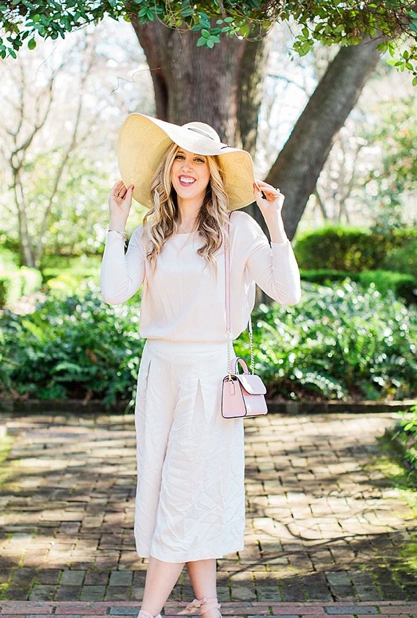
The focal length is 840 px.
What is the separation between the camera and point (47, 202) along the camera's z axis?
18.1m

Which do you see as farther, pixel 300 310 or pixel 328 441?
pixel 300 310

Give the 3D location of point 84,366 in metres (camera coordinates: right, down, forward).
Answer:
(-1.11, 0.52, 7.61)

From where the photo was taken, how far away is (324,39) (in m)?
3.86

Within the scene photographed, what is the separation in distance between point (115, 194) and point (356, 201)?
26.3m

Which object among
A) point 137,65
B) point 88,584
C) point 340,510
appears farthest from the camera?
point 137,65

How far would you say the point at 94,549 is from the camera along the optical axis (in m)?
4.39

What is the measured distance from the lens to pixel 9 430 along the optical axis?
22.2ft

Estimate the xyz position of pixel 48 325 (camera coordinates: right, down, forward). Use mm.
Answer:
(-1607, 168, 8494)

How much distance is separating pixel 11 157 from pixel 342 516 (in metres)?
11.9

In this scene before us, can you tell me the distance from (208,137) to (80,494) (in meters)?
2.82

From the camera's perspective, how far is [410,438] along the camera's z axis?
20.2 feet

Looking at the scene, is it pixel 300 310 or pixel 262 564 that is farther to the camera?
pixel 300 310

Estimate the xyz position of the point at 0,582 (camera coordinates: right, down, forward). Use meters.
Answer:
(-0.98, 1.28, 3.96)

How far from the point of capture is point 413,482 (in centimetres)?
548

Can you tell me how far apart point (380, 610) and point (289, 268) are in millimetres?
1654

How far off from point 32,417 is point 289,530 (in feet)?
10.5

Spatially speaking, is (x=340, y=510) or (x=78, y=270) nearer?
(x=340, y=510)

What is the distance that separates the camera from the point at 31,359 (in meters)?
7.66

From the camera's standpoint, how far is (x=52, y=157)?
1860 centimetres

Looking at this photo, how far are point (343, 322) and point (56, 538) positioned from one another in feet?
14.4

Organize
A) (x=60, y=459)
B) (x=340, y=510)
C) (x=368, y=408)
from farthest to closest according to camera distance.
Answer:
1. (x=368, y=408)
2. (x=60, y=459)
3. (x=340, y=510)

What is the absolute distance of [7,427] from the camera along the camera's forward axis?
681 centimetres
